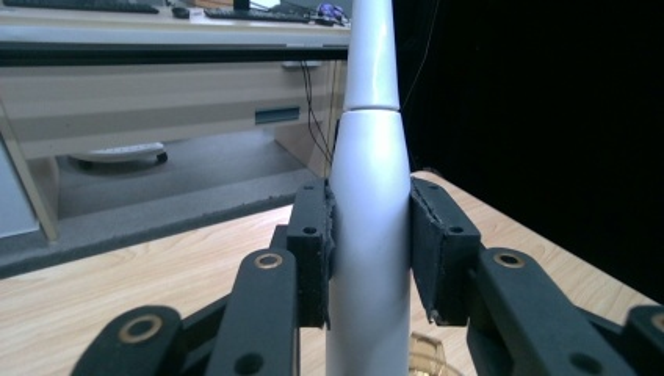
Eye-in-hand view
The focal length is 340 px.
Q: So how far away from us is point (184,202) in this picture?
A: approximately 148 centimeters
Q: Check whether the distance from the camera to point (174,28) exceeds 50 centimeters. True or false?
A: true
Q: farther from camera: point (306,77) or point (238,165)?
A: point (238,165)
